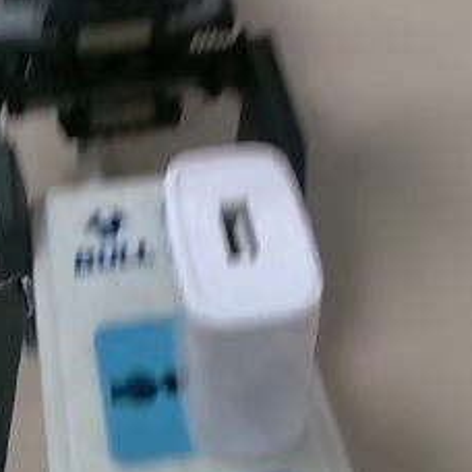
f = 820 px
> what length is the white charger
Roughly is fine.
about 6 centimetres
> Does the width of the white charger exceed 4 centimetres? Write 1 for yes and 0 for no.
0
